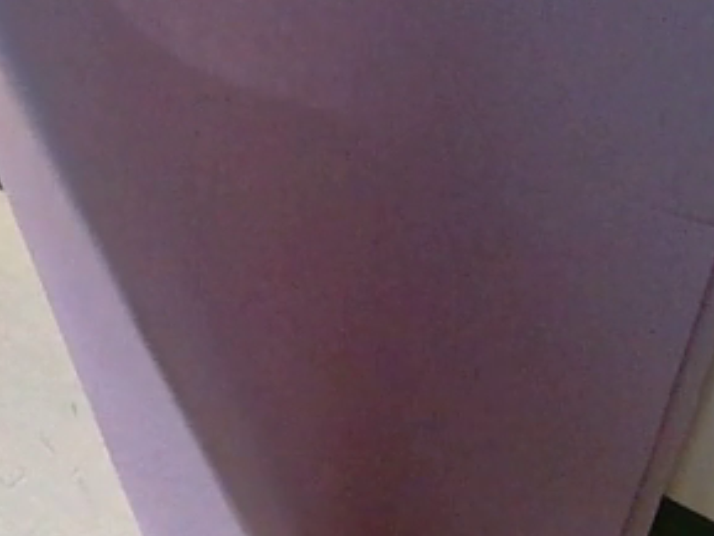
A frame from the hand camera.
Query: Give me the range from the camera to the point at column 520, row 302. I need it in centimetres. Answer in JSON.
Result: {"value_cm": 8.2}
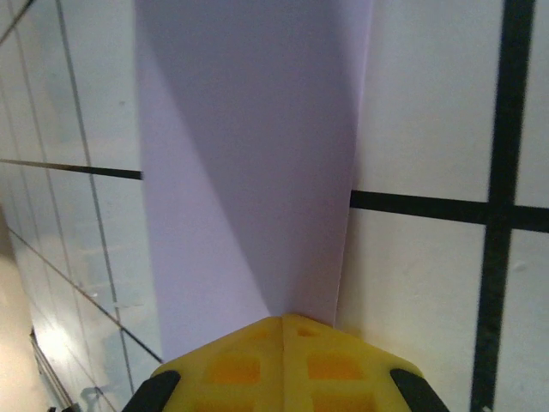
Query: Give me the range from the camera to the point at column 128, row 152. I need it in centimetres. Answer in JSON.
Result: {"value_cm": 15.2}
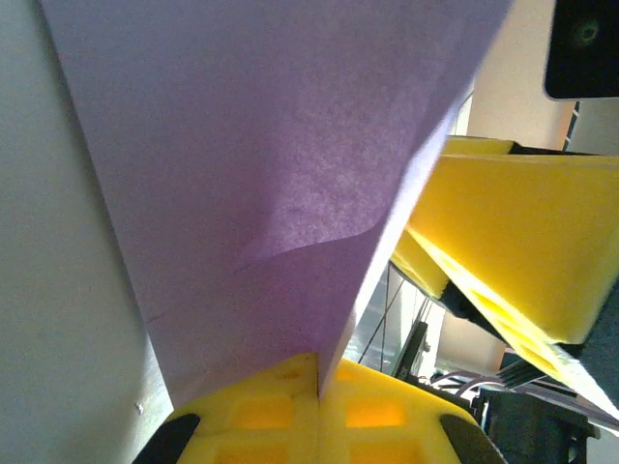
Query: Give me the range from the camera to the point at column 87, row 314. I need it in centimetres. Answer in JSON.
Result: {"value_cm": 6.5}
